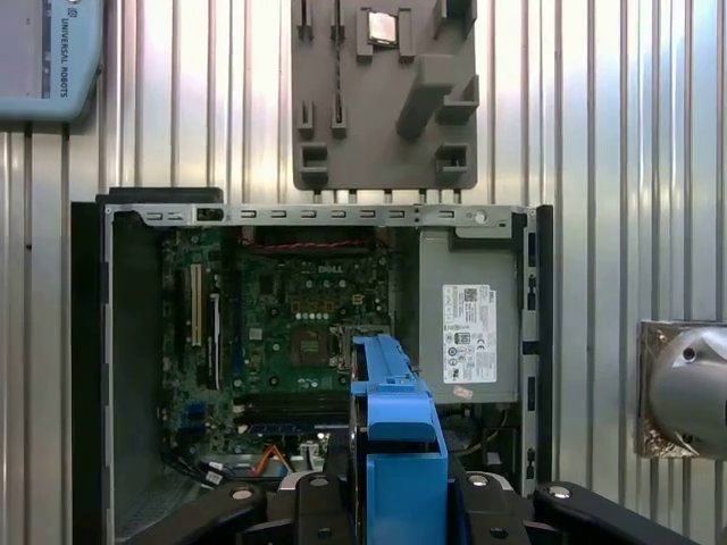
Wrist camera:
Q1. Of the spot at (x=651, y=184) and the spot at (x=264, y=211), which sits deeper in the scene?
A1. The spot at (x=651, y=184).

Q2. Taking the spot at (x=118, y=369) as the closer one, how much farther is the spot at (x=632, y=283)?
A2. About 18 cm.

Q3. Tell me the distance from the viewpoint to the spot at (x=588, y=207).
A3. About 52 cm.

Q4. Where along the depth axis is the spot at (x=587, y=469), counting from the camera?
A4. About 52 cm.

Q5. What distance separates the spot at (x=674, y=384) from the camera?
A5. About 49 cm.

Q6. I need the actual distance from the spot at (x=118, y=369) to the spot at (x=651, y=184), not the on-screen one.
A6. About 59 cm.

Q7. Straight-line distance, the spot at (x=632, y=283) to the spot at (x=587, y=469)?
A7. About 22 cm.

